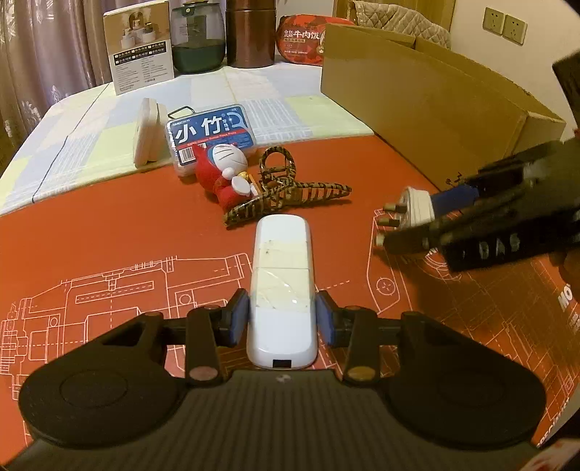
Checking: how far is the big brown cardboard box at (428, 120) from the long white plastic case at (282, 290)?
about 23.0 cm
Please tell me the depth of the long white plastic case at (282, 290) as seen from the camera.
about 15.5 cm
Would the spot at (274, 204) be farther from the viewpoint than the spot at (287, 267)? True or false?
true
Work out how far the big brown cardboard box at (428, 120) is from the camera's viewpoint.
about 23.9 cm
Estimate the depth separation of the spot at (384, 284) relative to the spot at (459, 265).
about 8.7 cm
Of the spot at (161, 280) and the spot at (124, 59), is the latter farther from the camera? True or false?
true
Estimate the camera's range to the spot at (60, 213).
about 21.5 cm
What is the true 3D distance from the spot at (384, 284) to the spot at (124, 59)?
about 56.9 cm
